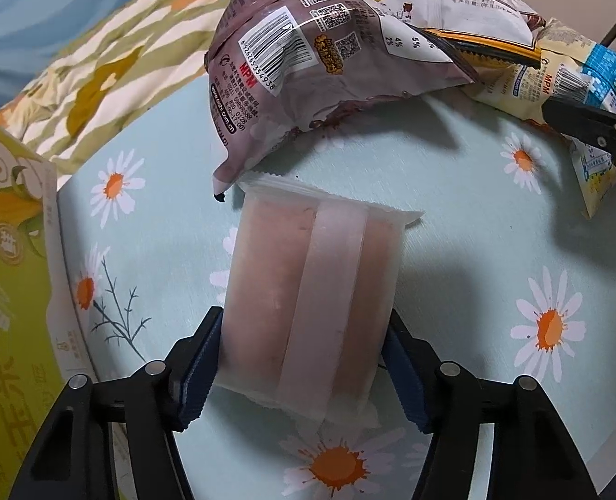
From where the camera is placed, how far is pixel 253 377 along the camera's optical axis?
9.4 cm

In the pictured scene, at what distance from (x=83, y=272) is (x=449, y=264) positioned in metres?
0.217

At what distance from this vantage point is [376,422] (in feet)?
0.354

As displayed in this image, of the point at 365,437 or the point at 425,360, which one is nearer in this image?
the point at 425,360

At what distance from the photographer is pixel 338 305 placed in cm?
9.5

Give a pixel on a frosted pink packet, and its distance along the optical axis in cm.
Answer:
[310, 299], 9.6 cm

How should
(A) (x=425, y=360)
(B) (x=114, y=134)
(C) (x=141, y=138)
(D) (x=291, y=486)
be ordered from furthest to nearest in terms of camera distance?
(B) (x=114, y=134), (C) (x=141, y=138), (D) (x=291, y=486), (A) (x=425, y=360)

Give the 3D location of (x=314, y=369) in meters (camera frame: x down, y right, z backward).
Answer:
(0.041, 0.002, -0.092)

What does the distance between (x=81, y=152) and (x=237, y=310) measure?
21.49 inches

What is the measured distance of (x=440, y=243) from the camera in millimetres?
120

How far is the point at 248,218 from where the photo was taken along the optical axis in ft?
0.352

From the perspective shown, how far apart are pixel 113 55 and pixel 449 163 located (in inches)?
32.27

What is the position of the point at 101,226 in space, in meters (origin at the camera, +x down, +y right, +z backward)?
(-0.014, -0.136, -0.151)

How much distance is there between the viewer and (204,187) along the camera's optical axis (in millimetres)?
143

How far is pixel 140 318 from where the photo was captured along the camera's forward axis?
13.4 cm

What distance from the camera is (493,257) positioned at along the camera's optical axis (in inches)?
4.53

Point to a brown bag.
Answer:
(305, 64)

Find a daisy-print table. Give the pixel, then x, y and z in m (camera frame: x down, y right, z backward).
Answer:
(467, 253), at (0.002, 0.074, -0.118)

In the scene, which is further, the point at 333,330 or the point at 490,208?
the point at 490,208

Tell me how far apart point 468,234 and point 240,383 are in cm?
11.8
